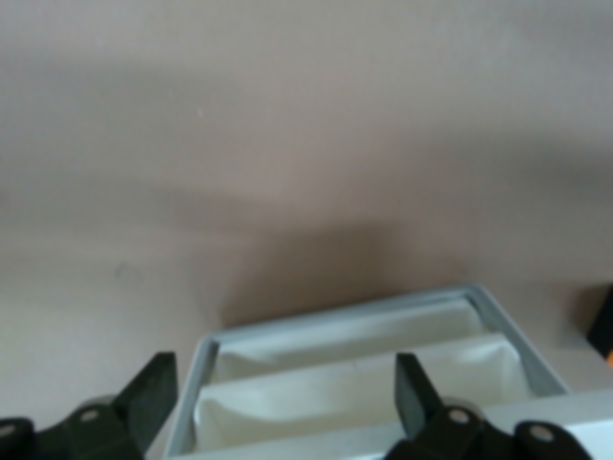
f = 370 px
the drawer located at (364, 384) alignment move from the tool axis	Right 2.1 inches / down 2.7 inches.
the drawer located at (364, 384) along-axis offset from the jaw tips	5.0 inches.
